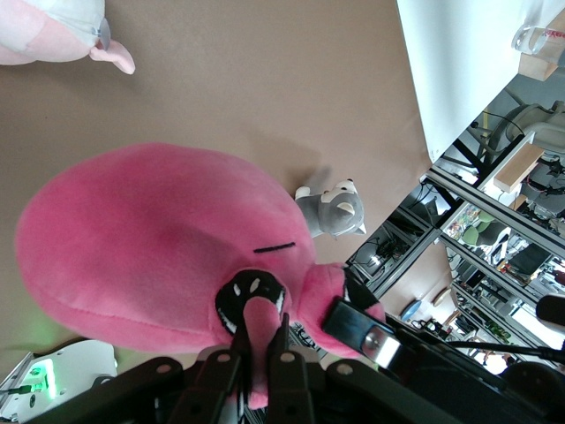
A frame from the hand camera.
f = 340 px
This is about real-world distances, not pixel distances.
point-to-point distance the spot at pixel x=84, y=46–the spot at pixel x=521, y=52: 130 centimeters.
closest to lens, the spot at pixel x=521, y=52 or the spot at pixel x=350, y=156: The spot at pixel x=350, y=156.
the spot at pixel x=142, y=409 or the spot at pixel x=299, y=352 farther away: The spot at pixel x=299, y=352.
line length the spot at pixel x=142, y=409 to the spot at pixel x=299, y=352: 6 centimeters.
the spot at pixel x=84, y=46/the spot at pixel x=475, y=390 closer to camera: The spot at pixel x=475, y=390.
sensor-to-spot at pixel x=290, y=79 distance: 63 centimeters.
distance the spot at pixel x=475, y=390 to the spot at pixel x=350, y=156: 72 centimeters.
